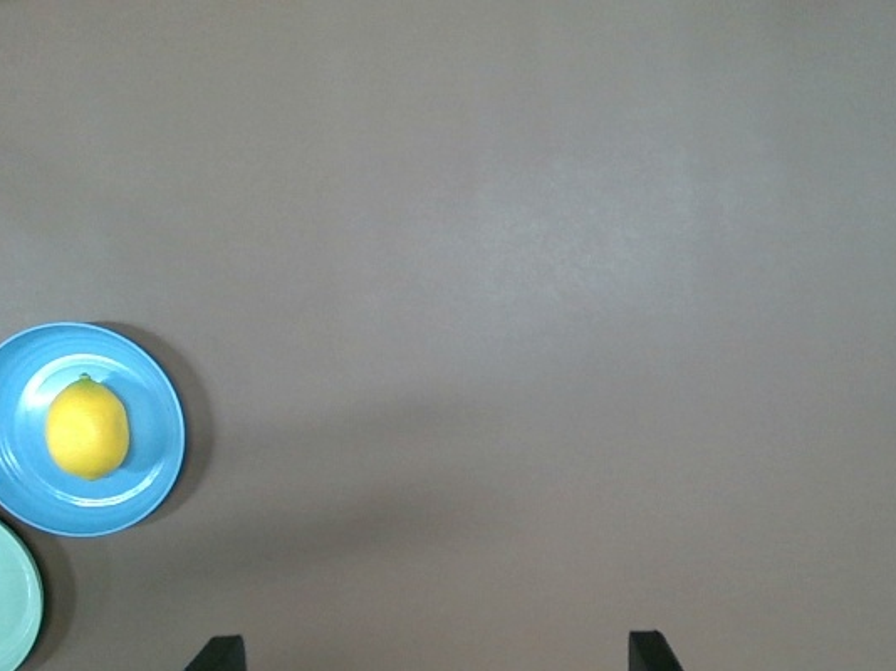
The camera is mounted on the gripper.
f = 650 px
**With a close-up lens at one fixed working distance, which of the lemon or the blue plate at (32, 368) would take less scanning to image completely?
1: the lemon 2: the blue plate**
1

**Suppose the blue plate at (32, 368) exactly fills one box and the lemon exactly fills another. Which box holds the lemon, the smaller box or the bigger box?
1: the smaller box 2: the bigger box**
1

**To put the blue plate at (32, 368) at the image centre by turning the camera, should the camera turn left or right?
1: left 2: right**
1

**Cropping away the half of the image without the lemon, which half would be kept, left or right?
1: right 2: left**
2

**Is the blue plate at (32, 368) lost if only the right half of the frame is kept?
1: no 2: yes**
2

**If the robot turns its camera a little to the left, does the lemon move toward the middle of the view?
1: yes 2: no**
1

